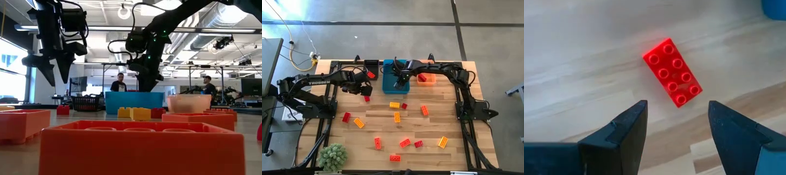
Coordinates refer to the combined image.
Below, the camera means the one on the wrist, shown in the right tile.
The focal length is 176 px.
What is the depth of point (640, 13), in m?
0.17
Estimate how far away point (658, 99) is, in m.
0.20
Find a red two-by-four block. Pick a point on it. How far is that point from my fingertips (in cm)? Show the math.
Where the fingertips would meet: pixel (681, 109), depth ≈ 11.0 cm
Red two-by-four block: pixel (672, 72), depth ≈ 17.1 cm
Ahead = object depth − fingertip depth = 17.1 − 11.0 = 6.1 cm
Right of the fingertips ≈ -0.3 cm
Down from the fingertips ≈ -2.5 cm
Distance = √(ahead² + right² + down²) = √(6.1² + (-0.3)² + (-2.5)²) = 6.6 cm
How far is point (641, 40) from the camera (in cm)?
17.9
